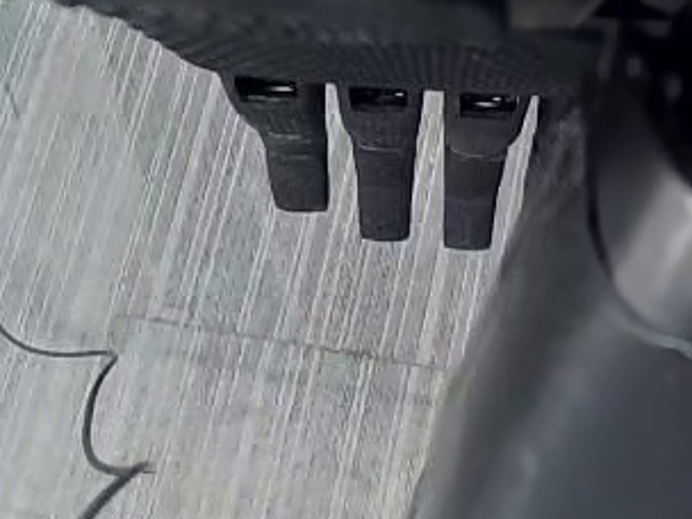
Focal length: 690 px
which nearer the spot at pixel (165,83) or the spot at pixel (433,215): the spot at pixel (433,215)
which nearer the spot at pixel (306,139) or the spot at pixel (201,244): the spot at pixel (306,139)
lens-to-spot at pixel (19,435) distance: 90 centimeters
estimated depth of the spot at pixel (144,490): 82 centimeters
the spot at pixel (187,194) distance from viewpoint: 89 centimeters
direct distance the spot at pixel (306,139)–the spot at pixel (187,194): 78 centimeters
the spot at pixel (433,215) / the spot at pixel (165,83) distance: 41 centimeters
